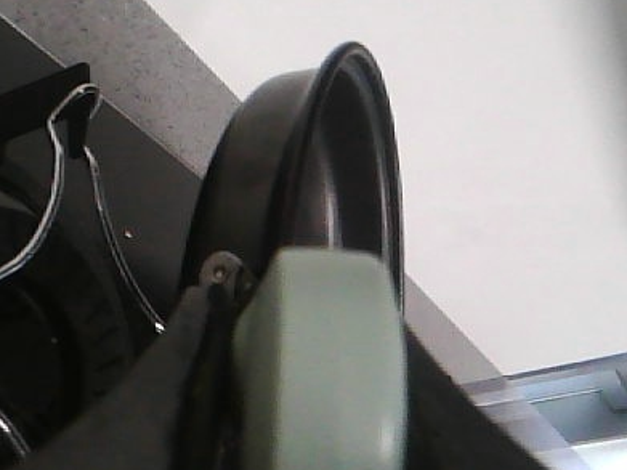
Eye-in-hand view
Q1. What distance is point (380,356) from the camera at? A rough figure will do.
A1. 9 centimetres.

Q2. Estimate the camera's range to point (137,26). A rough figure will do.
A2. 47 centimetres.

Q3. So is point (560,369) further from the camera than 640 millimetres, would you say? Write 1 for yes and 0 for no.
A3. 1

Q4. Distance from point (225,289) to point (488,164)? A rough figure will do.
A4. 59 centimetres.

